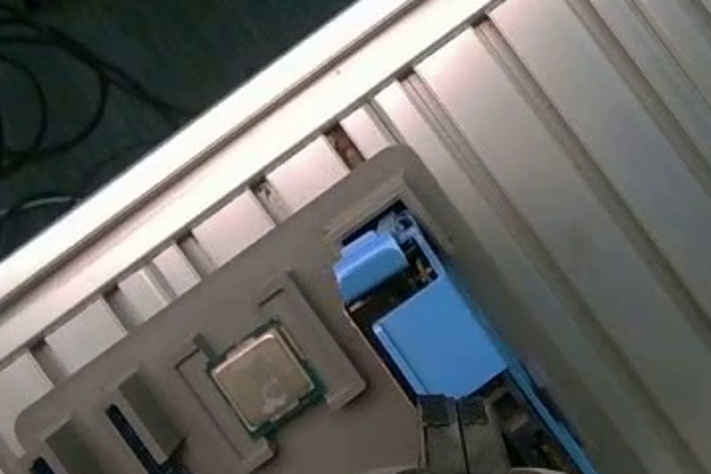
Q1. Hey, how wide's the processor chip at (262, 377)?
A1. about 0.03 m

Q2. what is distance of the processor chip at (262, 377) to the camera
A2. about 0.32 m

